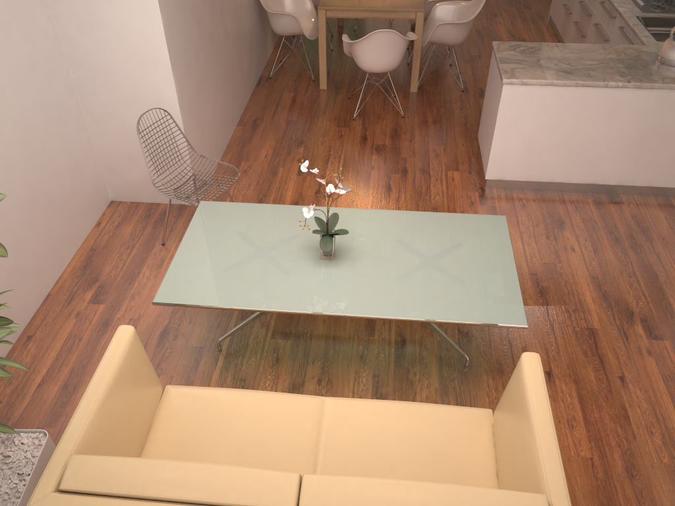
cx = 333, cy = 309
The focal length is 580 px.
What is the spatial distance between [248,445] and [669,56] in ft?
13.4

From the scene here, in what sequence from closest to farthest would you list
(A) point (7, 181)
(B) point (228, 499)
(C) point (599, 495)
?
(B) point (228, 499) < (C) point (599, 495) < (A) point (7, 181)

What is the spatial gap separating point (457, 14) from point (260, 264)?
4358mm

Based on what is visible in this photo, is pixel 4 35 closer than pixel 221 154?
Yes

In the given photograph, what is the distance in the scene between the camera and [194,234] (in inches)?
132

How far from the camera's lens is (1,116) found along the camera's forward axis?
3.28 meters

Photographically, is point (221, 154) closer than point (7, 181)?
No

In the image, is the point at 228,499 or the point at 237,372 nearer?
the point at 228,499

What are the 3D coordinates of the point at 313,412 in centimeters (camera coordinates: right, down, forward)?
(-9, 46, 263)

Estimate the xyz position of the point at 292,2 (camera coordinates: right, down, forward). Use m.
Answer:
(-0.44, -3.31, 6.28)

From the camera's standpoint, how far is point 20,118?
345cm

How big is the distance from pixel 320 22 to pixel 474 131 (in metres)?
1.86

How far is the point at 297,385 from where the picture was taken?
129 inches

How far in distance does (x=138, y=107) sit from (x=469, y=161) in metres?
2.73

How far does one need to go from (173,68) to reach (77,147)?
89cm

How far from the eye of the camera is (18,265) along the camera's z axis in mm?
3515

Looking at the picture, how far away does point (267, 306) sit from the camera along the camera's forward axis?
9.56ft

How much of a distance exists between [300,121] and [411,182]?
4.86ft

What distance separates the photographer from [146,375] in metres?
2.57

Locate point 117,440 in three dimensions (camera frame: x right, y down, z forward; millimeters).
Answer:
(-858, 521, 2315)

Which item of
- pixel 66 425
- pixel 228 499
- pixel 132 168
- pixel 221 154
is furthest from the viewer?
pixel 221 154

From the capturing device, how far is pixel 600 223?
4365 mm

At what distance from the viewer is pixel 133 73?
3905 mm
